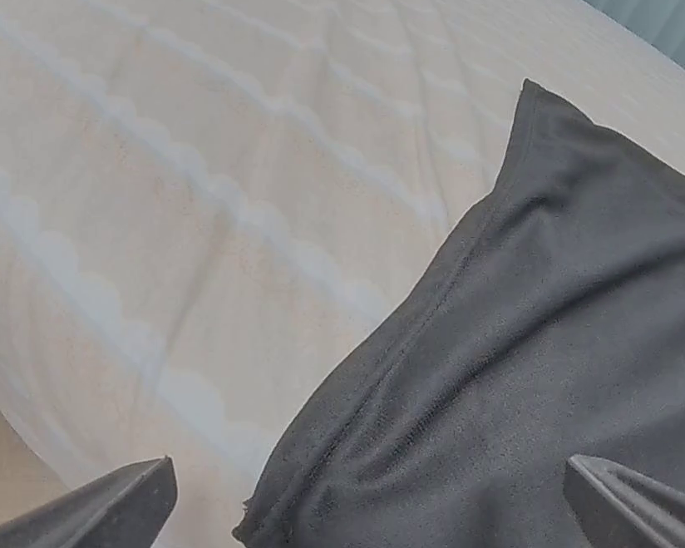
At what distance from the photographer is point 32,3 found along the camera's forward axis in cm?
25.5

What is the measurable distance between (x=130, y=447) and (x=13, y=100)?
196 millimetres

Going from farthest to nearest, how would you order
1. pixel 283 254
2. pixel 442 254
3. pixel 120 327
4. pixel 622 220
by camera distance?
pixel 622 220 > pixel 442 254 > pixel 283 254 > pixel 120 327

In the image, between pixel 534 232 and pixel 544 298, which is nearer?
pixel 544 298

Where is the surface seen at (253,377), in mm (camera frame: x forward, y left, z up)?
(153, 32, -37)

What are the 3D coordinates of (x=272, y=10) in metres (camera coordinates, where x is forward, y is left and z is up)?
(0.334, 0.063, 0.226)

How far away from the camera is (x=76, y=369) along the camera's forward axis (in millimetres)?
148

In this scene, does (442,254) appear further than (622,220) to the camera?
No

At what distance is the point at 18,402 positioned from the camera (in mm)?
187

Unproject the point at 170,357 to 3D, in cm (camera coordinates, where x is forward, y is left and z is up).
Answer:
(15.0, 6.2, -3.1)

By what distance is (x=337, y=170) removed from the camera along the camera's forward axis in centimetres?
22.9

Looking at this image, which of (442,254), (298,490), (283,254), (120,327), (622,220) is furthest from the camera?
(622,220)

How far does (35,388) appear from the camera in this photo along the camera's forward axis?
0.161m

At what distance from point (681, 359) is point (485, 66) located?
31.1 centimetres

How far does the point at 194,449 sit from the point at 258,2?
362 mm

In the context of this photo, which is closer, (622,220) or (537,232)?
(537,232)

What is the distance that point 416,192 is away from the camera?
235 millimetres

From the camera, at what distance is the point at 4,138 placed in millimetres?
180

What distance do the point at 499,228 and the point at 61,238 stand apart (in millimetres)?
210

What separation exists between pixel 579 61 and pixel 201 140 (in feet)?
1.824

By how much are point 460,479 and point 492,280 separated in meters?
0.095

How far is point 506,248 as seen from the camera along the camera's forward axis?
0.216m

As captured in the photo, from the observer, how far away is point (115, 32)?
25.6 centimetres
